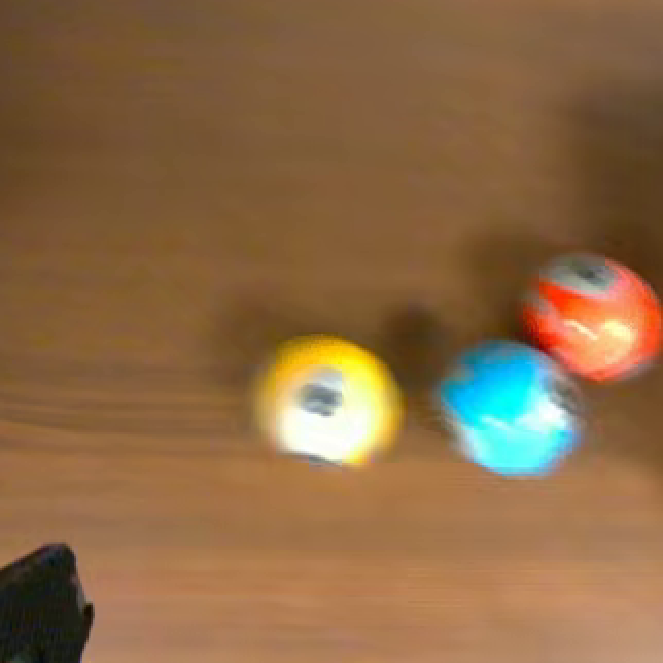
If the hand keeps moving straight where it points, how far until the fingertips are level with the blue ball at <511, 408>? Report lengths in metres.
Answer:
Looks like 0.180 m.
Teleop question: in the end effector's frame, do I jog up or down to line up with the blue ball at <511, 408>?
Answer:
In the gripper frame, pointing straight at the blue ball at <511, 408> requires the gripper to move down.
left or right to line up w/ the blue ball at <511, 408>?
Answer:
Right for the blue ball at <511, 408>.
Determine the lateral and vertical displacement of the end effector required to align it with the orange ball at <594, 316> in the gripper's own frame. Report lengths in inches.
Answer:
It's 3.4 in to the right and 2.1 in down.
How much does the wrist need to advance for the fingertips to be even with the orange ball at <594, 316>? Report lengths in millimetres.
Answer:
Looks like 214 mm.
